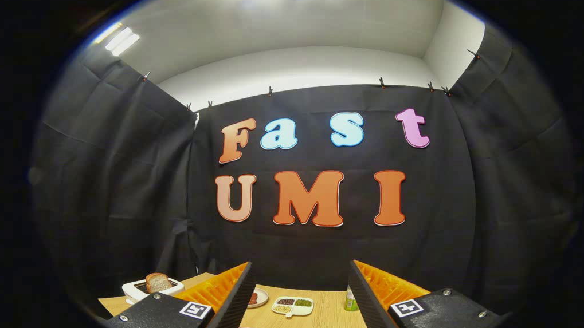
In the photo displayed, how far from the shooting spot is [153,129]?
1.127m

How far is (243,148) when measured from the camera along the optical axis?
1284 millimetres

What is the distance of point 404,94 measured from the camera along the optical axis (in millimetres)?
1181

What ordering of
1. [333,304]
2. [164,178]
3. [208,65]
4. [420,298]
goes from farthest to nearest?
1. [208,65]
2. [164,178]
3. [333,304]
4. [420,298]

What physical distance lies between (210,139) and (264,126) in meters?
0.499

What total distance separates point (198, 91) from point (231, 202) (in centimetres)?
213.5

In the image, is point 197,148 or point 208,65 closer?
point 197,148

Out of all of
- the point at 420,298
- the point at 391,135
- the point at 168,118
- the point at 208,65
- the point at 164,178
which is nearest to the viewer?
the point at 420,298

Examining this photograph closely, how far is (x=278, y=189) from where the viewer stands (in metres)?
1.066

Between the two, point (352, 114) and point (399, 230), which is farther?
point (352, 114)

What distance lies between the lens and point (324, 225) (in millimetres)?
906

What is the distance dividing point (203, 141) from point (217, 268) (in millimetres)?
1157

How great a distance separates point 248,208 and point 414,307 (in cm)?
110.4

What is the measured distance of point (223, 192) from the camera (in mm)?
1182

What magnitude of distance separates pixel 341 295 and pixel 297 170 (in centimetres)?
80.1

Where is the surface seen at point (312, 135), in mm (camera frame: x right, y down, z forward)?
(126, -207, 1156)

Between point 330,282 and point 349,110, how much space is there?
47.77 inches

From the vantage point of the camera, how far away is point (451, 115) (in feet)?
3.243

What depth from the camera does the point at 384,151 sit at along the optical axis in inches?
39.18

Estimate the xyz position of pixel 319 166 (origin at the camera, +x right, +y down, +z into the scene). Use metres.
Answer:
(0.154, 0.013, 1.052)

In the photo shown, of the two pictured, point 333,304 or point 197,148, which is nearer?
point 333,304

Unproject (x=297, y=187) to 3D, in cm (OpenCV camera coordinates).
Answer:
(2.8, 14.7, 102.7)

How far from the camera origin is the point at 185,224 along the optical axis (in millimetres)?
1136
